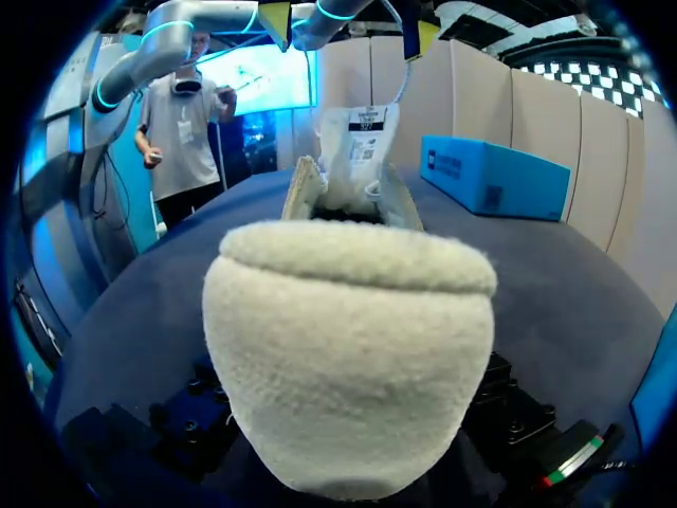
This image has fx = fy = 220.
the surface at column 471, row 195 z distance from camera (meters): 0.379
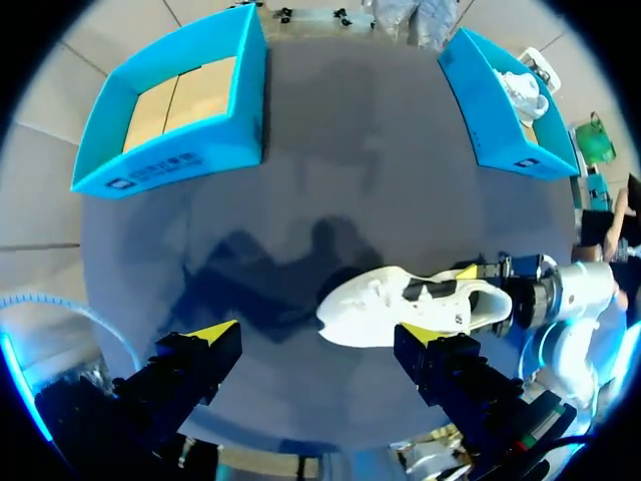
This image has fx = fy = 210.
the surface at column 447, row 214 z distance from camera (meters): 0.316
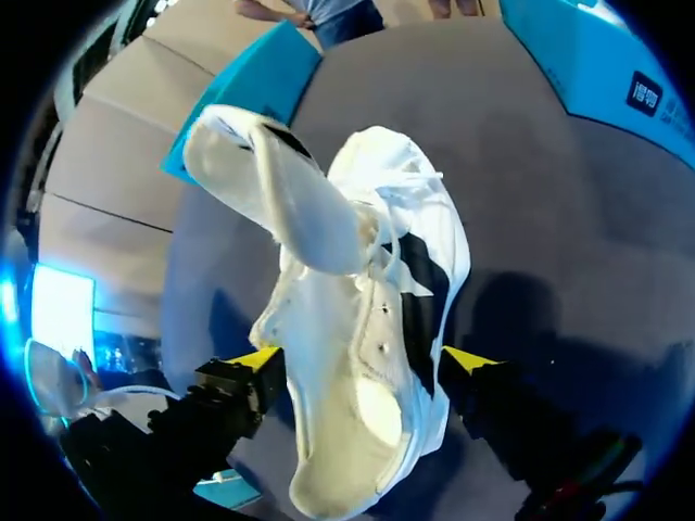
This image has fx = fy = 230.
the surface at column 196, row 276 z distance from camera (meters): 0.406
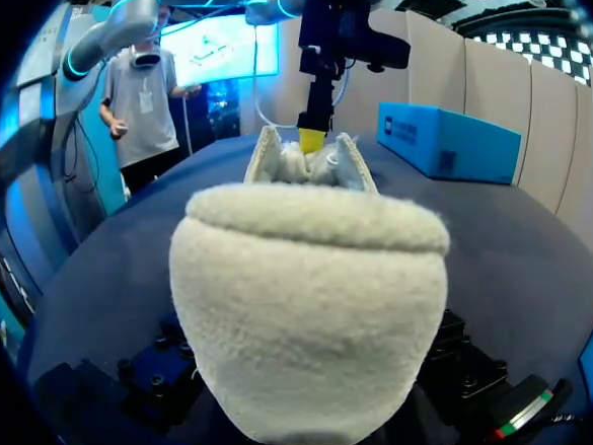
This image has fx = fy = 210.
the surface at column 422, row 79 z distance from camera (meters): 1.285
